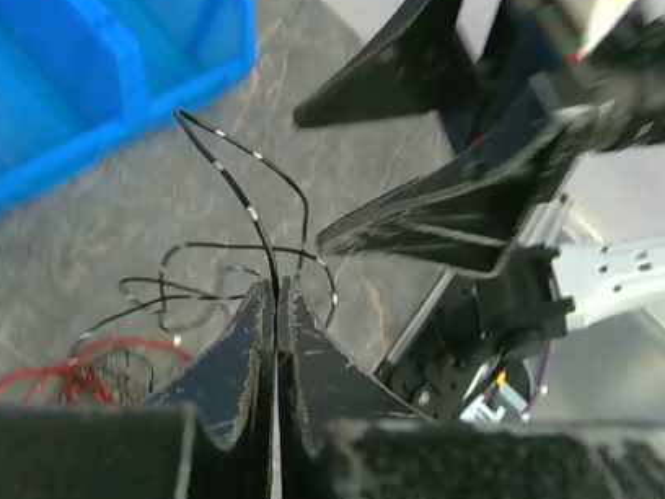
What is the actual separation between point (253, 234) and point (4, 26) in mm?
299

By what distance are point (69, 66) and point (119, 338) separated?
0.235 metres

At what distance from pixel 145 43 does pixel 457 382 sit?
18.01 inches

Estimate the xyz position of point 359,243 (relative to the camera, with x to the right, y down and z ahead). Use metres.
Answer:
(0.011, -0.003, 0.282)

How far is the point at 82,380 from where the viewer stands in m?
0.475

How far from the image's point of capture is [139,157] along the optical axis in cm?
57.8

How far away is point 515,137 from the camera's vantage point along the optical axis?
0.234 metres

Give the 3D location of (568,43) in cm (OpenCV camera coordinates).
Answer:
(8.6, -7.6, 23.5)

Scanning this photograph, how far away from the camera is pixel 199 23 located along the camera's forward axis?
607 mm

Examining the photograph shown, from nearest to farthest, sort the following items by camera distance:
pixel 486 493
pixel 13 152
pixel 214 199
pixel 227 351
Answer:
pixel 486 493
pixel 227 351
pixel 13 152
pixel 214 199

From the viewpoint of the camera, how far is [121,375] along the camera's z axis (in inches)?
19.31

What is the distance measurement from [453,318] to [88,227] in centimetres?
34.7

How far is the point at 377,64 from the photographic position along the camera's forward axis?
31.3cm

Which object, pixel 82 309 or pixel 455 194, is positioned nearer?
pixel 455 194

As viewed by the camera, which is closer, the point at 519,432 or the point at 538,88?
the point at 519,432

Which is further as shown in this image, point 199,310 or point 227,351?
point 199,310

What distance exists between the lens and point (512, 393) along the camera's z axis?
0.665m

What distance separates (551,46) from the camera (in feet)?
0.773

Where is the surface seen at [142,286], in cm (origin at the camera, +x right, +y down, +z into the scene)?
(-16.0, 3.1, 53.0)

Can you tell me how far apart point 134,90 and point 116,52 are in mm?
38

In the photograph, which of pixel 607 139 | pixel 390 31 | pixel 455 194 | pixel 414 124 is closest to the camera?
pixel 455 194

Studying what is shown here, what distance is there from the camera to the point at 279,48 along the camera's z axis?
72.7 centimetres

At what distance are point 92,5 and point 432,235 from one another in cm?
36.0
